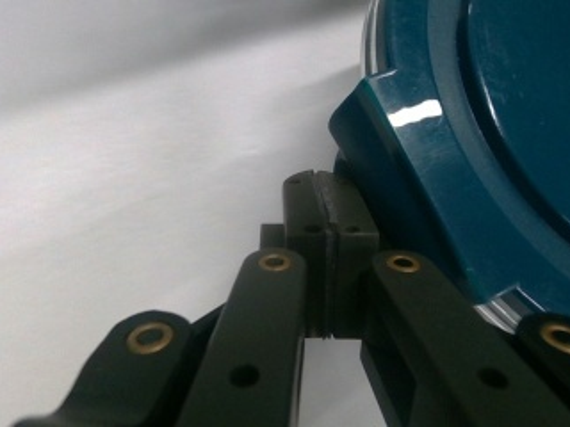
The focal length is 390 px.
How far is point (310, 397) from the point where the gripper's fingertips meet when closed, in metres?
0.050

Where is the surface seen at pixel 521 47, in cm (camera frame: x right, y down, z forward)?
(6.2, -4.4, 10.0)

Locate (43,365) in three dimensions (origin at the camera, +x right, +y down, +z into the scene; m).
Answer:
(-0.065, 0.041, 0.104)

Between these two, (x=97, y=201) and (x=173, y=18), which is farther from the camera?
(x=173, y=18)

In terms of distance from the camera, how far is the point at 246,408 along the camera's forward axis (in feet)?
0.154

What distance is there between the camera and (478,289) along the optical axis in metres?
0.079

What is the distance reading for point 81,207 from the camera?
0.392ft

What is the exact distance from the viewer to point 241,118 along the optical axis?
5.56 inches

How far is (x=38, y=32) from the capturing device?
135 millimetres

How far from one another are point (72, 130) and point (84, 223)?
0.032 m

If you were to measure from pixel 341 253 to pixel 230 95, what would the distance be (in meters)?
0.087

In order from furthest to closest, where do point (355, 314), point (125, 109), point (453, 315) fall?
point (125, 109)
point (355, 314)
point (453, 315)

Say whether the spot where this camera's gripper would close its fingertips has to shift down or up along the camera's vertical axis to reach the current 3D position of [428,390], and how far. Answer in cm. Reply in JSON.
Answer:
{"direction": "down", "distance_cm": 1.9}

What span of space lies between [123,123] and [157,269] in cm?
5.2

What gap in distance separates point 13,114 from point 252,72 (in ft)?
0.269

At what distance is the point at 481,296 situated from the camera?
7.9 centimetres

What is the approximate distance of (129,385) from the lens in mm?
51

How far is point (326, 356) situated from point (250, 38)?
12.3 cm

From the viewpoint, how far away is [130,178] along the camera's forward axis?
0.126m

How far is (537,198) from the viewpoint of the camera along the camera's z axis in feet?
0.295

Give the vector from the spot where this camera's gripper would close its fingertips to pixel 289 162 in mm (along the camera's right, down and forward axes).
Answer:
(-10, -25, 27)

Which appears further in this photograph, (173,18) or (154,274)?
(173,18)

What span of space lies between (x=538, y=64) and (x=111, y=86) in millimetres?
132

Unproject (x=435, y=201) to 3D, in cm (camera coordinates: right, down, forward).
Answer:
(3.3, -0.3, 8.3)

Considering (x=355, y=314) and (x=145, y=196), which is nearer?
(x=355, y=314)

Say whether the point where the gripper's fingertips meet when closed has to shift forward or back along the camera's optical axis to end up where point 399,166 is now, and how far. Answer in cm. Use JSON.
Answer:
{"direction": "back", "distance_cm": 2.5}

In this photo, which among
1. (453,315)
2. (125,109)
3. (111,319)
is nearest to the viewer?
(453,315)
